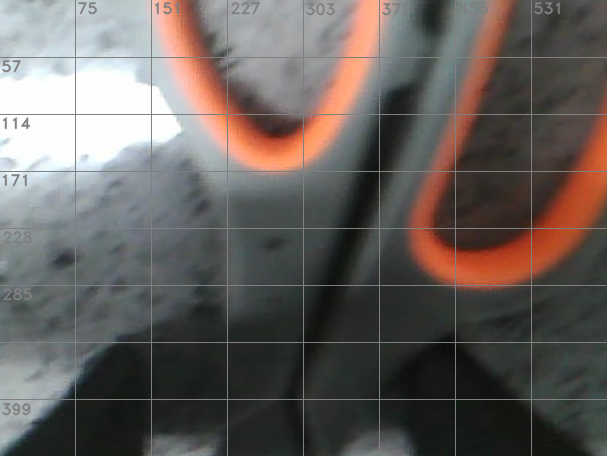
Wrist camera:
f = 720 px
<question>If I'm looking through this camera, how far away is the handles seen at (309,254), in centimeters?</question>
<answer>11.1 cm.</answer>
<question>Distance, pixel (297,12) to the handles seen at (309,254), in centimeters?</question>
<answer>3.6 cm.</answer>
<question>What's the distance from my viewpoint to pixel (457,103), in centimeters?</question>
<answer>10.2 cm.</answer>
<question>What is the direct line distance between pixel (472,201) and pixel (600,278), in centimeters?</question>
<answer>2.5 cm.</answer>
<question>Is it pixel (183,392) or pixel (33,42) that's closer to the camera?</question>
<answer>Pixel (33,42).</answer>
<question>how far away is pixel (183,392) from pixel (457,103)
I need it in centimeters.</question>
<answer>6.6 cm.</answer>
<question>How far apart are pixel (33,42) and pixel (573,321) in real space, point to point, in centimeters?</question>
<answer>9.6 cm.</answer>
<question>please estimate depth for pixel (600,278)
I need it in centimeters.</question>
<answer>11.9 cm.</answer>
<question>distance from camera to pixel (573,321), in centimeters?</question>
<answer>12.3 cm.</answer>
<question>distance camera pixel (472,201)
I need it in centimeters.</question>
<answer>11.4 cm.</answer>
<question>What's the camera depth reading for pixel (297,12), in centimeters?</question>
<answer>10.6 cm.</answer>
